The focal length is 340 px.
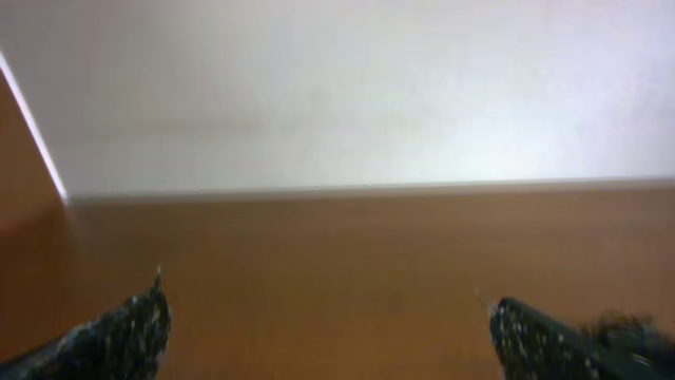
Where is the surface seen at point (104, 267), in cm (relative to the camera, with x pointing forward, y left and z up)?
(45.1, 31.0, -10.2)

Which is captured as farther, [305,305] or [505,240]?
[505,240]

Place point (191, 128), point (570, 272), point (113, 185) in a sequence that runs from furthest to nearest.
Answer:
point (113, 185)
point (191, 128)
point (570, 272)

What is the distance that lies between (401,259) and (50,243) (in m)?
0.52

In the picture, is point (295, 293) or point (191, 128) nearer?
point (295, 293)

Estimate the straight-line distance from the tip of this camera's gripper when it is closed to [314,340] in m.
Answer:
0.26

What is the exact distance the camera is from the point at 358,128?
60.1cm

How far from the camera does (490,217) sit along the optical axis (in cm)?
52.7

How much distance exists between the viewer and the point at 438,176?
0.64 meters

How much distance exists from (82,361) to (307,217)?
1.607 ft

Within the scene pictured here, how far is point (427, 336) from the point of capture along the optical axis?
1.076ft

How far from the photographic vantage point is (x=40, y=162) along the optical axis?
62.8 centimetres

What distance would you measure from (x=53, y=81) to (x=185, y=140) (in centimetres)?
23.2

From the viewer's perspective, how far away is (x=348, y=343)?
324mm

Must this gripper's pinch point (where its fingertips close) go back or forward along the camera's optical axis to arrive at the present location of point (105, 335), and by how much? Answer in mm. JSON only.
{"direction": "back", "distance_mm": 27}

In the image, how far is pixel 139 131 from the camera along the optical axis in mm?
612

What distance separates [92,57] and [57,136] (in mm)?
174

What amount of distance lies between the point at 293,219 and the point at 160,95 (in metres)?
0.31

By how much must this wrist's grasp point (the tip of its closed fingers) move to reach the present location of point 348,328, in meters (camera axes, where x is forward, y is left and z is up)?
(0.245, -0.011, -0.103)

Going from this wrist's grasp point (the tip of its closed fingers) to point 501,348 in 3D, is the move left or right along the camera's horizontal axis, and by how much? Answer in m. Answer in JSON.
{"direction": "right", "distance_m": 0.046}

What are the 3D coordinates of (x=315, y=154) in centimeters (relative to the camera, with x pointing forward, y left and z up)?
(62.4, 4.1, 6.6)

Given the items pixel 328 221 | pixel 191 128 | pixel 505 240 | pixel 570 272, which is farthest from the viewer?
pixel 191 128

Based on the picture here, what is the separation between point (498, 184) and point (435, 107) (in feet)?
0.64

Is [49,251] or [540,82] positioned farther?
[540,82]

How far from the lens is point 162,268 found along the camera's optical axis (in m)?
0.45

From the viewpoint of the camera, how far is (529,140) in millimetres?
603

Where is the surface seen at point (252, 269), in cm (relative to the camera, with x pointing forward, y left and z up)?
(43.5, 10.9, -10.0)
